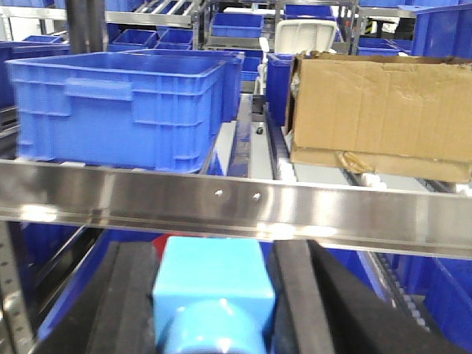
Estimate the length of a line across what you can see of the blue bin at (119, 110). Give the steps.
Real size ≈ 31.2 cm
Edges: (17, 104), (211, 116)
Size in the image = √((211 - 17)² + (116 - 104)²) = 194 px
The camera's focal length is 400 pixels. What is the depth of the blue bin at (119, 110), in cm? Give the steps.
Distance from the camera = focal length × real size / size in the image = 400 × 31.2 / 194 = 64.3 cm
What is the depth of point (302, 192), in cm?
58.8
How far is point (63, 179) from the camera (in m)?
0.616
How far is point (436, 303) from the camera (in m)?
1.135
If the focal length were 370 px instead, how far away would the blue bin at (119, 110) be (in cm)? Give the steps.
Distance from the camera = focal length × real size / size in the image = 370 × 31.2 / 194 = 59.5 cm
